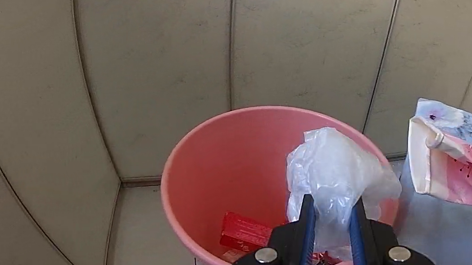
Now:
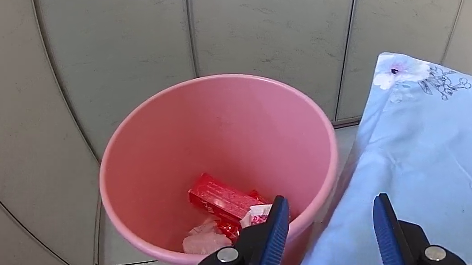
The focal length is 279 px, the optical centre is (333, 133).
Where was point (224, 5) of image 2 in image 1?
[266, 36]
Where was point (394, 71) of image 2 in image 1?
[432, 117]
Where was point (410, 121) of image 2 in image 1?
hidden
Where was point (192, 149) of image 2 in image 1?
[239, 174]
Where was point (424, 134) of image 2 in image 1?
hidden
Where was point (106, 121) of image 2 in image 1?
[131, 133]
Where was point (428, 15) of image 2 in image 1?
[451, 61]
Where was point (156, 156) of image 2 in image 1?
[207, 177]
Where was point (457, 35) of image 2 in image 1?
out of view
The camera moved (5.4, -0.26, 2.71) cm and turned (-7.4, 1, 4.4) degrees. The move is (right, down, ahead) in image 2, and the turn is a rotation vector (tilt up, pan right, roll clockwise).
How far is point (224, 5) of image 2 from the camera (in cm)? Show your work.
Same point in image 1: (266, 36)
Lens distortion: too large to triangulate
Depth by eye: about 52.4 cm
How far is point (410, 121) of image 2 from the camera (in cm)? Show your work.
Same point in image 1: hidden, so can't triangulate
Depth by eye: about 29.3 cm
